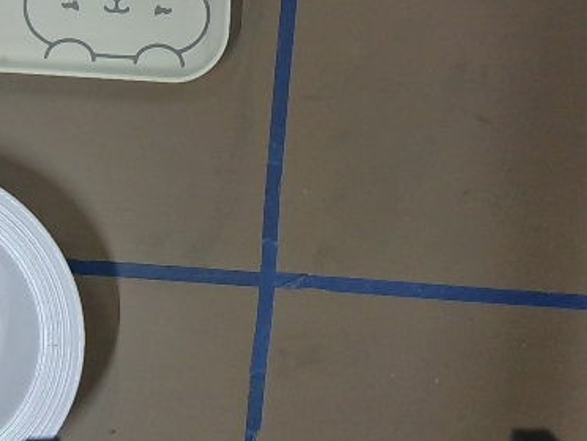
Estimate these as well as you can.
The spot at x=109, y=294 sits 47 centimeters from the camera.
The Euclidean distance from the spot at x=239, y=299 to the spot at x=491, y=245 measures 17 centimeters.
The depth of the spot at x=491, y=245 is 49 centimeters.
